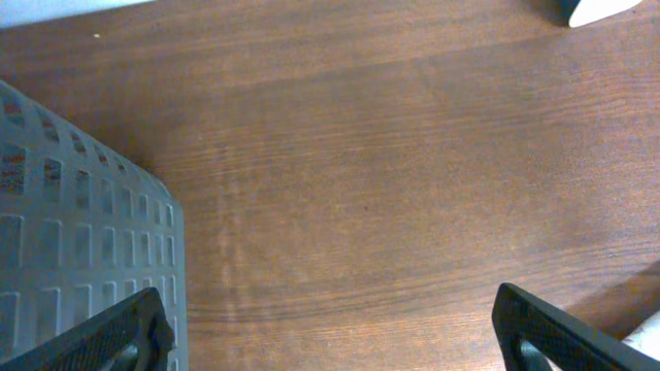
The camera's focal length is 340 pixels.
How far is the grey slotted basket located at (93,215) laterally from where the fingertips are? Left 0.155 m
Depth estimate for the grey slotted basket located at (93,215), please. 0.217 m
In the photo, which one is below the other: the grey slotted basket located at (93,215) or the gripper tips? The gripper tips
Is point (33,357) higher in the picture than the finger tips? No
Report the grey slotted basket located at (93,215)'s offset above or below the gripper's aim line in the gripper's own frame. Down 0.041 m
